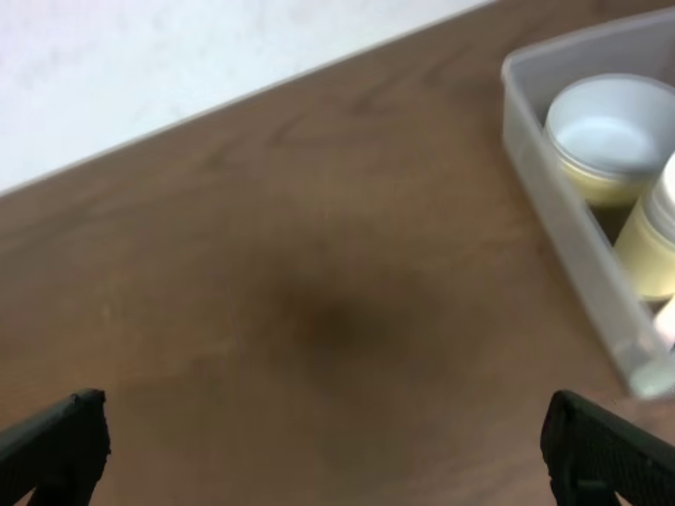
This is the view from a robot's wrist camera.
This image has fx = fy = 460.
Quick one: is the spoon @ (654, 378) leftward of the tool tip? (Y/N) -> N
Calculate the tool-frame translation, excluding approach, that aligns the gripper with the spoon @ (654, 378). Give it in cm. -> right: 23.3 and down: 14.3
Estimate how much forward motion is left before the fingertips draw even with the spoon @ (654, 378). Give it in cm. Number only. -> 17.3
